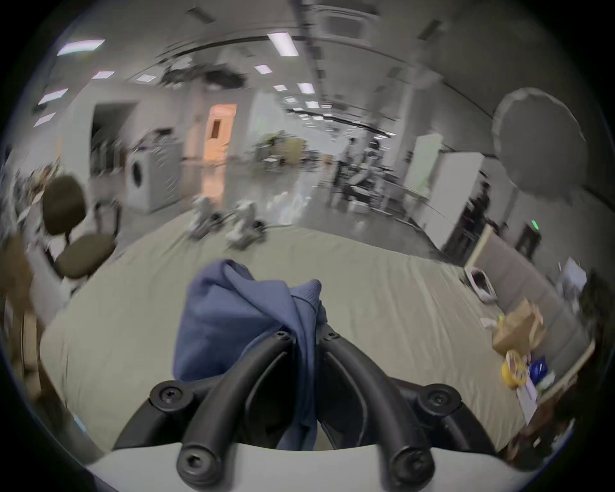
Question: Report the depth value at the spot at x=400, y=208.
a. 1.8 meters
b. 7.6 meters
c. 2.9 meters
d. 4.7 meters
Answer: d

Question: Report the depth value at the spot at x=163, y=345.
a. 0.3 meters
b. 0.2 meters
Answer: a

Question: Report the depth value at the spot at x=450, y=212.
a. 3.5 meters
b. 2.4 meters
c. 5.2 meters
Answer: b

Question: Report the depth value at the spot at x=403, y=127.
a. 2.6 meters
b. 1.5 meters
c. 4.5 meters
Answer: c

